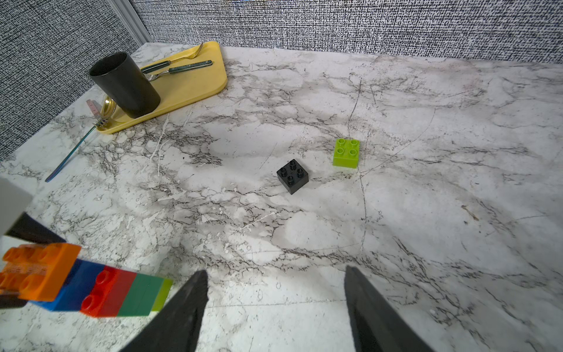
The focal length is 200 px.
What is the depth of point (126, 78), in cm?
38.3
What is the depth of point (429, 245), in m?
0.211
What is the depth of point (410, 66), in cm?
36.1
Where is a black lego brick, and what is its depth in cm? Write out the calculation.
Position in the image: (292, 174)
Endpoints: (284, 165), (301, 186)
Size in pixels = sqrt((301 - 284)**2 + (186 - 165)**2) = 27 px
Actual size ~ 3.6 cm
Distance from the camera = focal length * actual size / size in pixels = 200 * 3.6 / 27 = 26.7 cm
